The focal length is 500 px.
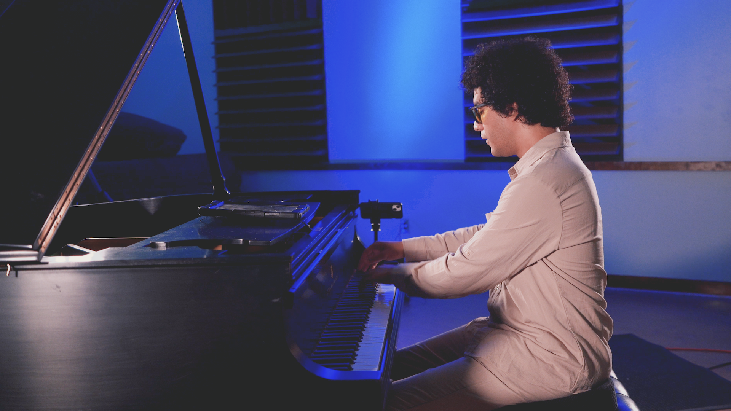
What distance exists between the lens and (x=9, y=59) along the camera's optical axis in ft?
4.54

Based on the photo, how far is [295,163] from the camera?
4.47 metres

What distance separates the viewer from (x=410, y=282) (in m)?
1.48

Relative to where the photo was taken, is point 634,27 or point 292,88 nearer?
point 634,27

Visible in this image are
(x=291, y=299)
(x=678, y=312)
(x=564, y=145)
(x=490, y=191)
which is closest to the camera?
(x=291, y=299)

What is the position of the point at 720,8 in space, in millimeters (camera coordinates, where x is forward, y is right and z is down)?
(3270, 2332, -1292)

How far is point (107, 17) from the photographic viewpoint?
1465 millimetres

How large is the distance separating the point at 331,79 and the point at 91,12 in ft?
9.56

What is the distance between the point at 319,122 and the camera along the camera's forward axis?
172 inches

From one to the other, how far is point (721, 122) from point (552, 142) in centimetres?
276

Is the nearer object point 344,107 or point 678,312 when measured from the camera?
point 678,312

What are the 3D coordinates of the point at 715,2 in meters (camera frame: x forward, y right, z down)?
(3.28, 2.31, -1.34)

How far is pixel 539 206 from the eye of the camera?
49.6 inches

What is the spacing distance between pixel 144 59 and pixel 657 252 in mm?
3584

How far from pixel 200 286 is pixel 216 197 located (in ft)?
3.05

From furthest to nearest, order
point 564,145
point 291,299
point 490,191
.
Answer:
point 490,191
point 564,145
point 291,299

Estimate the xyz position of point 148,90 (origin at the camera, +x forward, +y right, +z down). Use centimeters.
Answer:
(436, -190, -101)

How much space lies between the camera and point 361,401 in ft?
3.47

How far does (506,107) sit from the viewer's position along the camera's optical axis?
1.45m

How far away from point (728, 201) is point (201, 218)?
3.50 m

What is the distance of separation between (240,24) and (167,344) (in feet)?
13.1

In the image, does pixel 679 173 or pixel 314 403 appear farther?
pixel 679 173

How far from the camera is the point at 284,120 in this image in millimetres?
4488
